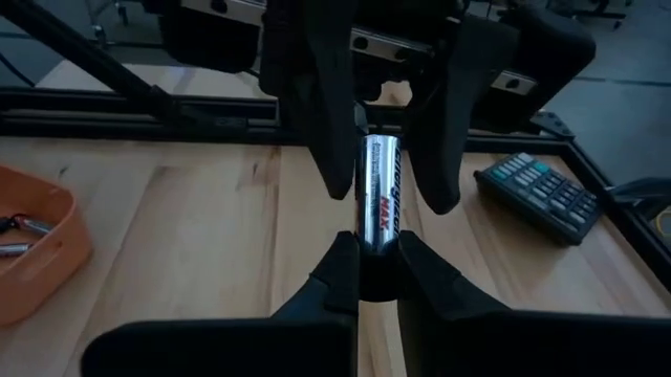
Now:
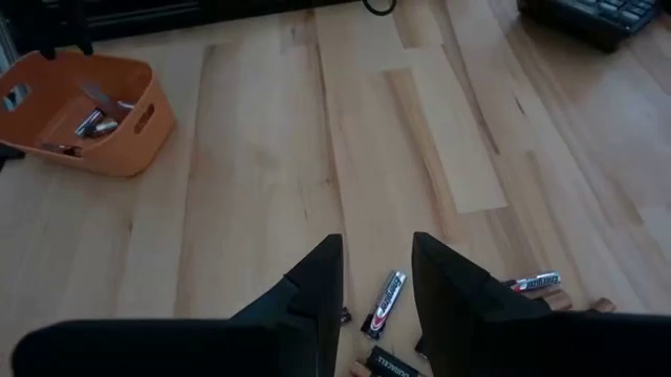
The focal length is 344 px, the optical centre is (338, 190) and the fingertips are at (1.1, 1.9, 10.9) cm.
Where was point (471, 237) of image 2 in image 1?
out of view
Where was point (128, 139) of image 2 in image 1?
[10, 286]
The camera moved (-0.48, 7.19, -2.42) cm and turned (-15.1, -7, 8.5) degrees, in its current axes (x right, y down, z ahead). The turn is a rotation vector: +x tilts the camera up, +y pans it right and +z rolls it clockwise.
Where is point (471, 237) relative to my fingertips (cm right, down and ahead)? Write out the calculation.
In image 1: out of view, so can't triangulate
Depth by eye ≈ 26.8 cm
Right of the camera = (x − centre x) × depth / focal length = (471 − 338) × 26.8 / 344 = 10.4 cm
Down from the camera = (y − centre y) × depth / focal length = (237 − 190) × 26.8 / 344 = 3.7 cm
From the fingertips = (right, down, depth) − fingertips = (10.4, 3.7, 26.8) − (1.1, 1.9, 10.9) = (9.3, 1.8, 15.9) cm
Would the fingertips close on that exact spot? no
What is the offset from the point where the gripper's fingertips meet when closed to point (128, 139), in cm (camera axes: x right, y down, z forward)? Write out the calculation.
In image 1: (10, 286)
Lens distortion: small
With the camera's turn undone = (10, 286) rotated by (15.1, 7, -8.5) degrees = (104, 226)
Parallax in y = 226 − 139 = 87 px
Pixels from centre = 226 − 190 = 36 px
Depth = (focal length × move down − pixels from centre × move ahead) / parallax = (344 × 7.19 − 36 × (-2.42)) / 87 = (2473.36 − (-87.12)) / 87 = 2560.48 / 87 = 29.4 cm
Right of the camera ≈ -18.2 cm
Down from the camera ≈ -4.4 cm
From the fingertips = (right, down, depth) − fingertips = (-18.2, -4.4, 29.4) − (1.1, 1.9, 10.9) = (-19.3, -6.3, 18.5) cm
Would the fingertips close on that exact spot? no
